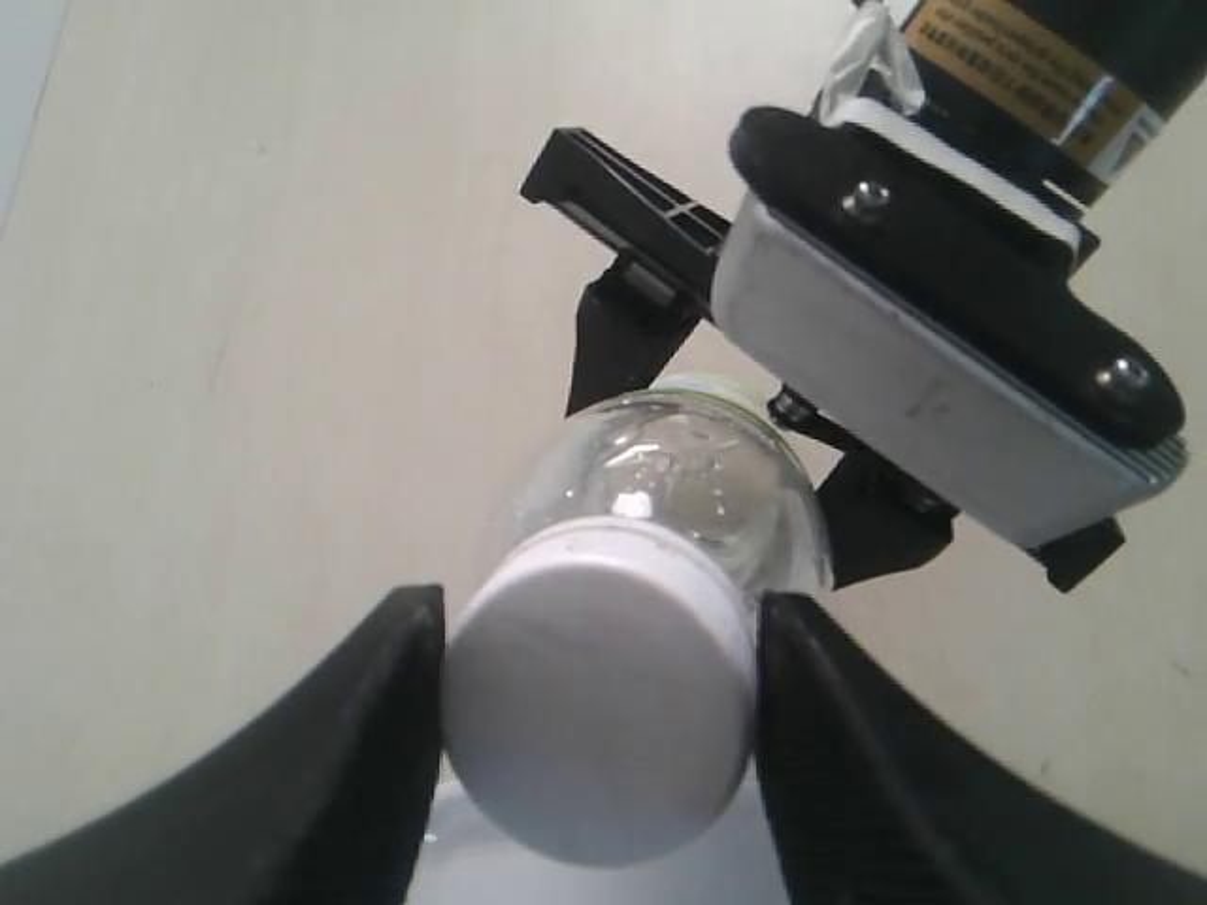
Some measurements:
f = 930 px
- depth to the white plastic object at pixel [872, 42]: 17.8 cm
